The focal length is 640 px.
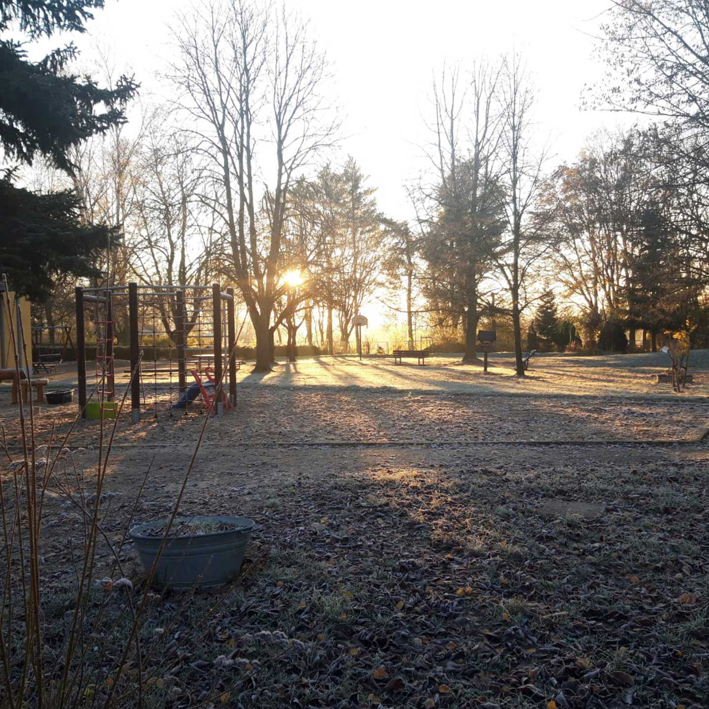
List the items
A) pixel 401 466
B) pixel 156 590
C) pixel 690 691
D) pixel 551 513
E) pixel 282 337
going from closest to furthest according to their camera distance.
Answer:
pixel 690 691
pixel 156 590
pixel 551 513
pixel 401 466
pixel 282 337

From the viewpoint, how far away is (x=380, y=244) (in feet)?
110

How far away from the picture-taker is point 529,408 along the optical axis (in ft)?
34.1

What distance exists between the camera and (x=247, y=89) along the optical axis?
20094mm

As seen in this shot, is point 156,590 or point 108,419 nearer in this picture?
point 156,590

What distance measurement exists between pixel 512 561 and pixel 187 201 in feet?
58.3

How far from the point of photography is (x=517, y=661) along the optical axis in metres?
2.51

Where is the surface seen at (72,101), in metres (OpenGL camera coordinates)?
(-4.00, 3.58, -9.00)

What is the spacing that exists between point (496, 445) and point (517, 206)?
40.1 ft

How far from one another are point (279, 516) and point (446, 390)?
367 inches

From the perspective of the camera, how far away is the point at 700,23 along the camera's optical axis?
9438 millimetres

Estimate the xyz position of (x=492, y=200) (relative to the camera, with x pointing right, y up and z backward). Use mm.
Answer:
(4772, 5351, -22031)

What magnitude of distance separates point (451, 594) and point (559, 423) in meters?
6.02

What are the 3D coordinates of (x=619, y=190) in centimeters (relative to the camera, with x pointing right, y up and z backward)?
(666, 413, -1600)

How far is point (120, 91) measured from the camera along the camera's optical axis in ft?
31.7

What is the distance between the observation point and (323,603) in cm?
294

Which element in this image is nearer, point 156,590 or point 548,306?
point 156,590

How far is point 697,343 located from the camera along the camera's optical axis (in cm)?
2802

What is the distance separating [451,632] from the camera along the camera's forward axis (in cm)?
273

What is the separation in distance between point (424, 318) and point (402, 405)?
2262 cm

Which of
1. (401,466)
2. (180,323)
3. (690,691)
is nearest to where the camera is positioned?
(690,691)

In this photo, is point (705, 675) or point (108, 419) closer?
point (705, 675)

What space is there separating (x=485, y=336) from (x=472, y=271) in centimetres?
209
